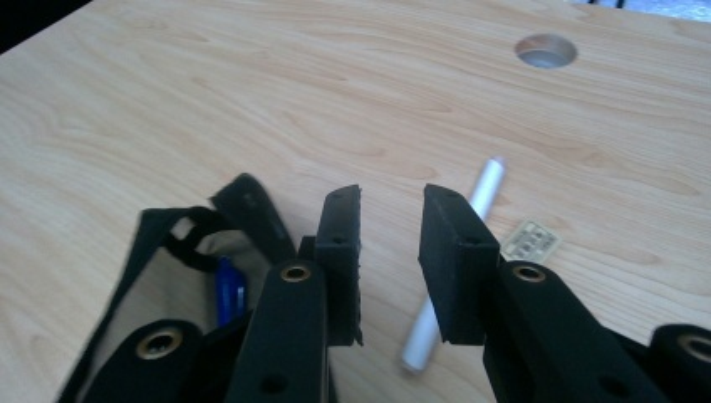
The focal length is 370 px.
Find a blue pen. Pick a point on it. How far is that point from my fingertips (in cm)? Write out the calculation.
Where the fingertips would meet: pixel (383, 222), depth: about 11.2 cm
Blue pen: pixel (230, 281), depth: about 21.8 cm
Ahead = object depth - fingertip depth = 21.8 - 11.2 = 10.6 cm
Right of the fingertips: about -8.3 cm
Down from the fingertips: about 4.1 cm
Straight-line distance = sqrt(ahead^2 + right^2 + down^2) = sqrt(10.6^2 + (-8.3)^2 + 4.1^2) = 14.1 cm
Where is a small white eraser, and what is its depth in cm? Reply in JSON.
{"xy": [532, 242], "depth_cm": 20.3}
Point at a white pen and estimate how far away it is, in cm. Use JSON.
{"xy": [425, 329], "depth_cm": 18.4}
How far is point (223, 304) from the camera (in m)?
0.21
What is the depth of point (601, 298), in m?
0.19
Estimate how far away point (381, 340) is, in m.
0.20
